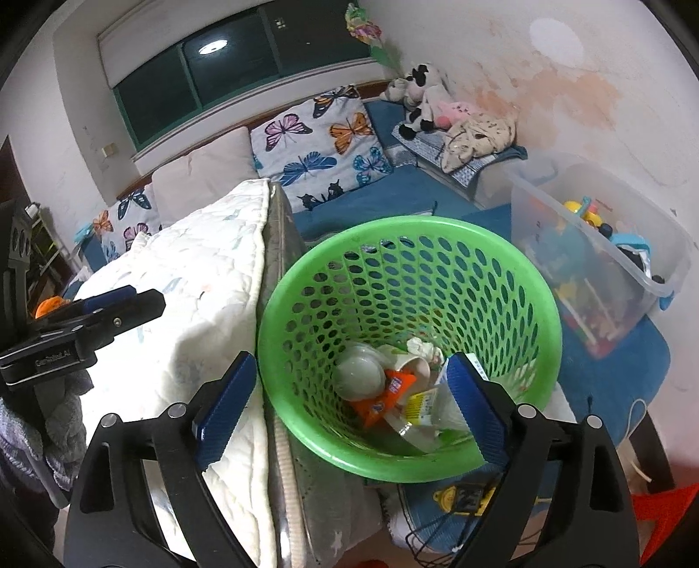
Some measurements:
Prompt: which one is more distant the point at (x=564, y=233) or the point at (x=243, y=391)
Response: point at (x=564, y=233)

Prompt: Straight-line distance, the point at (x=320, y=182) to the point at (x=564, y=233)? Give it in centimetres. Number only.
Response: 96.8

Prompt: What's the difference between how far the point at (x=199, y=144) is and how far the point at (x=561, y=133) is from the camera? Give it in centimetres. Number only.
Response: 85.2

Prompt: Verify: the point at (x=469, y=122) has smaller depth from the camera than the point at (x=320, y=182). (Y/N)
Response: Y

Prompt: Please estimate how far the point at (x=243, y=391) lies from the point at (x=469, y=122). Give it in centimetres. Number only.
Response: 102.3

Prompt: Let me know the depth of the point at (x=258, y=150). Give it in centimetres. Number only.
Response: 105.2

